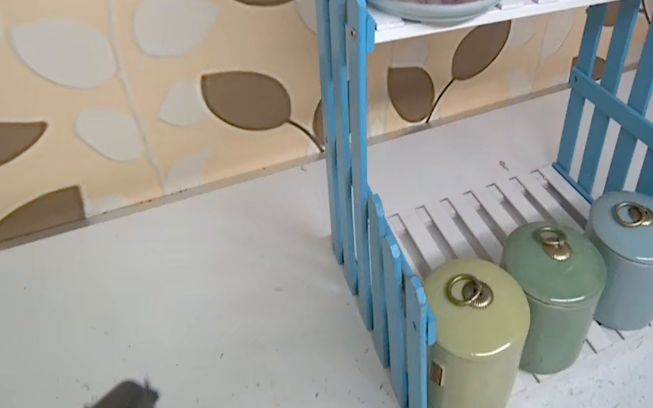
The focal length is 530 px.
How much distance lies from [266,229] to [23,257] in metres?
0.23

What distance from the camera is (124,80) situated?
57.4cm

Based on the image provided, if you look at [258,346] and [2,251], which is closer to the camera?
[258,346]

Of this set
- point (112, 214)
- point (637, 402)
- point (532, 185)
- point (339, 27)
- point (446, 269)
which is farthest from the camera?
point (112, 214)

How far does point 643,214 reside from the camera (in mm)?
408

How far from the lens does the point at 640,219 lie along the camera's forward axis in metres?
0.41

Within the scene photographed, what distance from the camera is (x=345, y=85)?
15.12 inches

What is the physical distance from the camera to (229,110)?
0.63 m

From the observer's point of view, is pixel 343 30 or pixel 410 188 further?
pixel 410 188

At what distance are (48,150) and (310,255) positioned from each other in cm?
28.4

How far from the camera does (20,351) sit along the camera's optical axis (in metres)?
0.52

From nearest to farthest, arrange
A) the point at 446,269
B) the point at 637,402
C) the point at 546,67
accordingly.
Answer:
the point at 446,269
the point at 637,402
the point at 546,67

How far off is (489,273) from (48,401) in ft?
1.16

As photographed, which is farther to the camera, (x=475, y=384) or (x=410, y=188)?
(x=410, y=188)

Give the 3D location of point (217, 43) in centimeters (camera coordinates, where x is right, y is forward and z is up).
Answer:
(-11.4, 58.1, 16.5)

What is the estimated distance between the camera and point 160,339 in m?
0.51

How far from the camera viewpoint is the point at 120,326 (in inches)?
20.71

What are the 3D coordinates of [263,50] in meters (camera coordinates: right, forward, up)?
(-0.068, 0.604, 0.165)

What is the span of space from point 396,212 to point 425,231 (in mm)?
45

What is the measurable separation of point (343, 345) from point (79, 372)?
0.21m

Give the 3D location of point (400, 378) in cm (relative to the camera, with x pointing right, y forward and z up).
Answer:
(6.1, 42.6, -12.1)

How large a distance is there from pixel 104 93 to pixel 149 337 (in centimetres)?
23.2

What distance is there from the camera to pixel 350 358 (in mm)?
482
